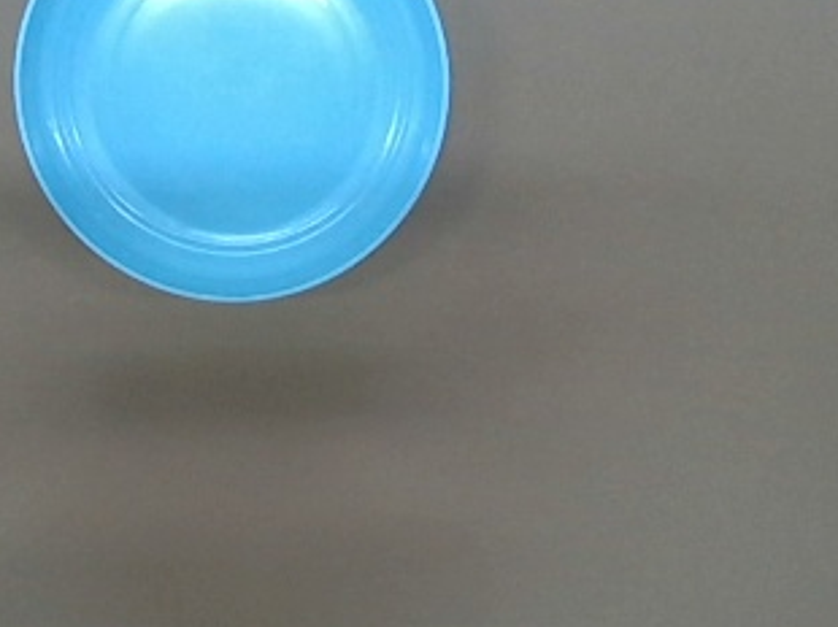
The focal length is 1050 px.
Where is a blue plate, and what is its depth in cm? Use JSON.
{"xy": [233, 79], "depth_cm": 49.4}
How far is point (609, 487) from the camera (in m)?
0.557
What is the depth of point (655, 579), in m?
0.572
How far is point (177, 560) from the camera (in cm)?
56.6
